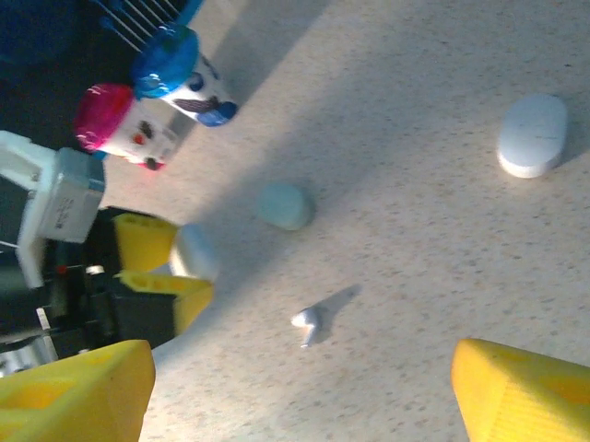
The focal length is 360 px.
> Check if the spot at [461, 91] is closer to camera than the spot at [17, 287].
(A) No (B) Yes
A
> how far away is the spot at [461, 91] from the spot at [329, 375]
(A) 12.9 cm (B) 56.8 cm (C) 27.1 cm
C
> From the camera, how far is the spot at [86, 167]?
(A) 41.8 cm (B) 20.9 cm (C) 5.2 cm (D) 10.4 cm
B
